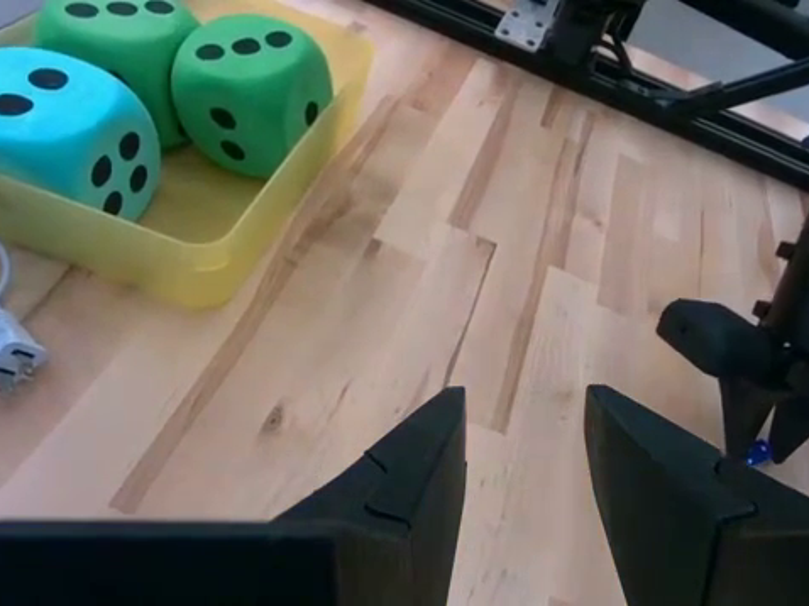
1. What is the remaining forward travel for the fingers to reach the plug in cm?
around 14 cm
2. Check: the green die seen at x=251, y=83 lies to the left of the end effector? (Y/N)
Y
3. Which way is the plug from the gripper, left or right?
left
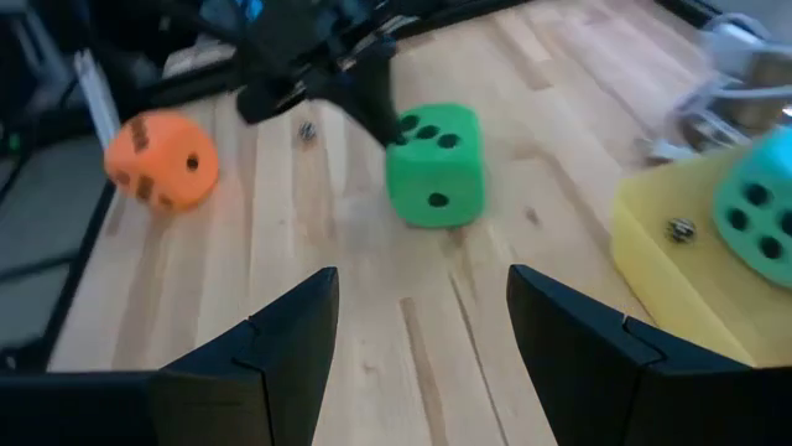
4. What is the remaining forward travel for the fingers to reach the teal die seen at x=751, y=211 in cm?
around 15 cm
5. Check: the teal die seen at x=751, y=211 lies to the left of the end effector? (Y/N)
N
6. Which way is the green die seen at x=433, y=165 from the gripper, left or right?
right
